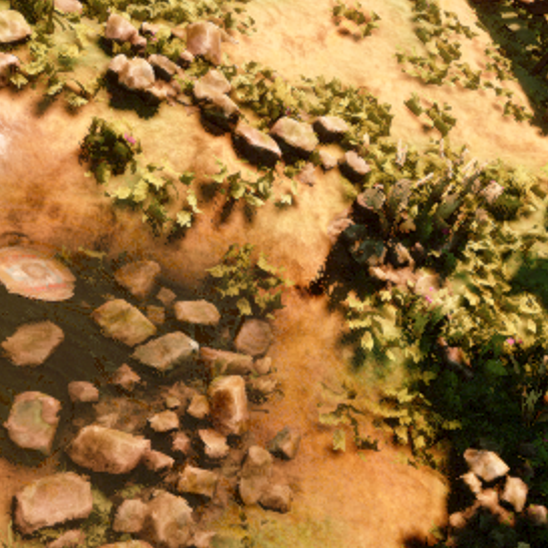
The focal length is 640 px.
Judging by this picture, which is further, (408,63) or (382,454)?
(408,63)

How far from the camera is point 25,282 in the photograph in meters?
6.14

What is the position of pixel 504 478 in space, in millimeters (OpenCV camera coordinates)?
(2384, 2086, 6343)

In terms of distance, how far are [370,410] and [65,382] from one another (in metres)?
2.98

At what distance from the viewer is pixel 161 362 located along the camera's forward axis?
20.5ft

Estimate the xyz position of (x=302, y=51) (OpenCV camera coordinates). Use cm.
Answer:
(46, -323, 920)

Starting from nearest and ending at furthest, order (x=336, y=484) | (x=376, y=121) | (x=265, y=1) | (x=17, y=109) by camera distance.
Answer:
1. (x=336, y=484)
2. (x=17, y=109)
3. (x=376, y=121)
4. (x=265, y=1)

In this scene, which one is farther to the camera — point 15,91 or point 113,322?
point 15,91

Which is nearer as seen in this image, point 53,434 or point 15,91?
point 53,434

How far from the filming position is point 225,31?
28.6 feet

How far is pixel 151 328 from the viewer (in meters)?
6.52

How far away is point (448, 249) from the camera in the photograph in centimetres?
773

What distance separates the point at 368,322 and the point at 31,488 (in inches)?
140

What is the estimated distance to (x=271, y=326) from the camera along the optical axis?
23.5ft

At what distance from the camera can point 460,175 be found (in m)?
8.81

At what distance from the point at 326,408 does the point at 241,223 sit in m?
2.33

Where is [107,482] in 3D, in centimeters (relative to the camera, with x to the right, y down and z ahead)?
(-131, 171, 567)

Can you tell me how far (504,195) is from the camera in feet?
27.1

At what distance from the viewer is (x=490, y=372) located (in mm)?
6812

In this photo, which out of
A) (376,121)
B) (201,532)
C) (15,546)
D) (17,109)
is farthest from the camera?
(376,121)

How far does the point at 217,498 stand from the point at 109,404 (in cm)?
127

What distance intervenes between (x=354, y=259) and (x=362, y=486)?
2.58 m

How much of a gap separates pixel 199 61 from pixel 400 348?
4218 millimetres
